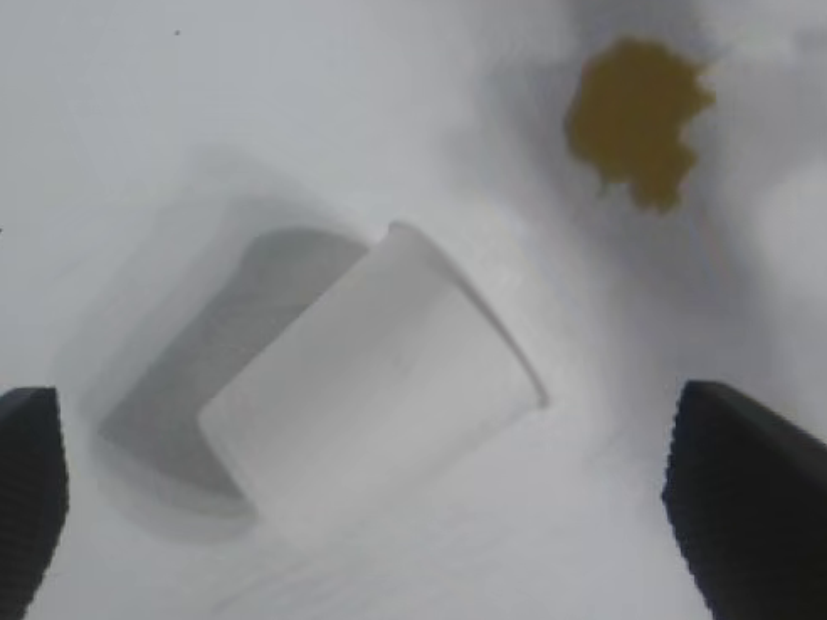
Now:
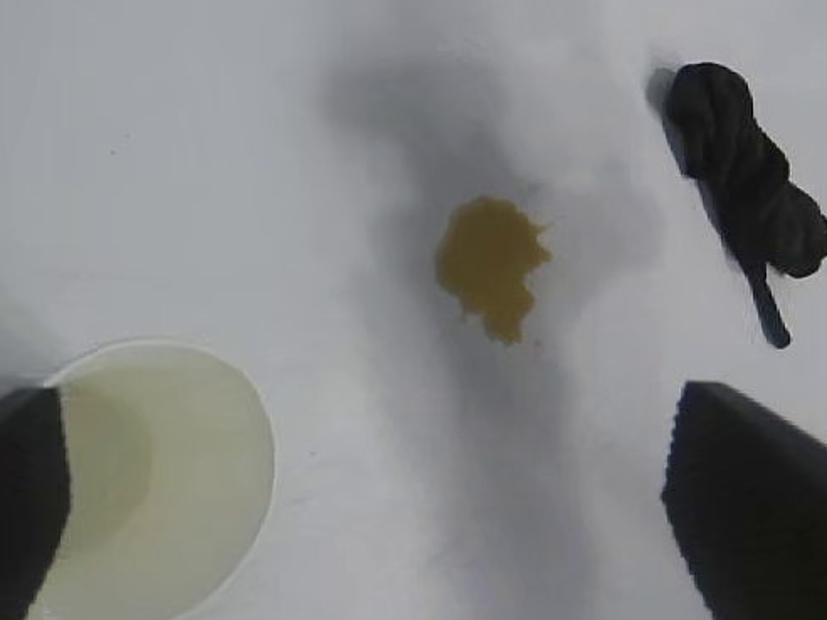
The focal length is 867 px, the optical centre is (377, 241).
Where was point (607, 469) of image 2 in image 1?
[793, 342]
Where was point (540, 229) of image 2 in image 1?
[699, 67]
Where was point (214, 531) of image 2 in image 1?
[308, 502]
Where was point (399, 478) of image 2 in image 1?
[537, 381]
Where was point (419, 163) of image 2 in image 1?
[537, 9]
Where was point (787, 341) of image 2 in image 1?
out of view
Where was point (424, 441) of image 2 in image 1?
[564, 337]
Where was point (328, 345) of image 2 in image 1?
[441, 245]
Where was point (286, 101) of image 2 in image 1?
out of view
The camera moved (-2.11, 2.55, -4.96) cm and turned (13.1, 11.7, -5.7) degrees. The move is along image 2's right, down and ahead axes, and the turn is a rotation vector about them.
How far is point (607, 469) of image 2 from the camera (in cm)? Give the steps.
Same point in image 1: (793, 342)
Lens distortion: small
With the camera's turn undone = (793, 342) rotated by (-13.1, -11.7, 5.7) degrees = (587, 570)
Parallax in y = 570 - 469 = 101 px
Pixels from centre = 570 - 241 = 329 px
Depth = (focal length * move down - pixels from centre * move ahead) / parallax = (867 * 2.55 - 329 * (-4.96)) / 101 = (2210.85 - (-1631.84)) / 101 = 3842.69 / 101 = 38.0 cm
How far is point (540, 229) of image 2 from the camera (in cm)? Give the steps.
Same point in image 1: (699, 67)
Lens distortion: small
With the camera's turn undone = (699, 67) rotated by (-13.1, -11.7, 5.7) degrees = (511, 294)
Parallax in y = 294 - 229 = 65 px
Pixels from centre = 294 - 241 = 53 px
Depth = (focal length * move down - pixels from centre * move ahead) / parallax = (867 * 2.55 - 53 * (-4.96)) / 65 = (2210.85 - (-262.88)) / 65 = 2473.73 / 65 = 38.1 cm
